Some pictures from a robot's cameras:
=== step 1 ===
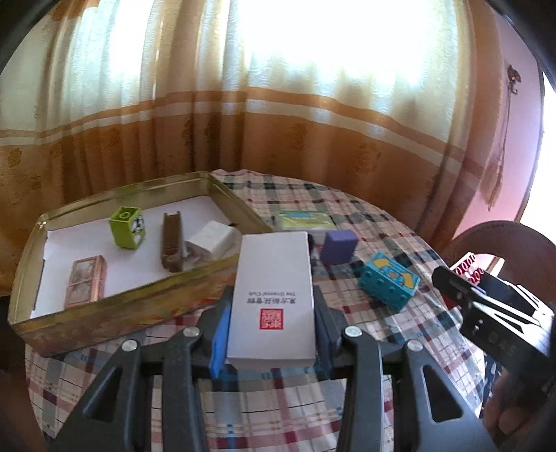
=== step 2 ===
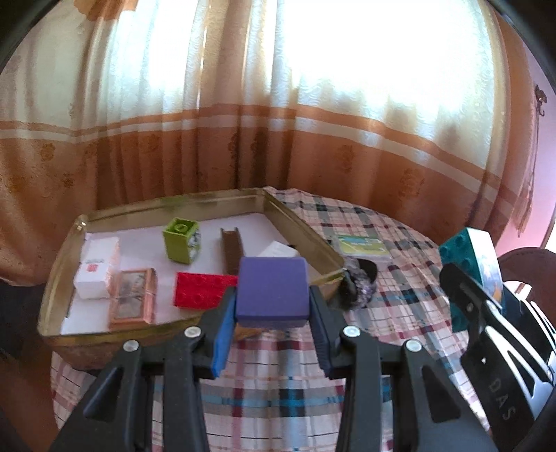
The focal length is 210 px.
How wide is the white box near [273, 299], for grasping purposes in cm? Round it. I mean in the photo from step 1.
The white box near [273, 299] measures 4cm across.
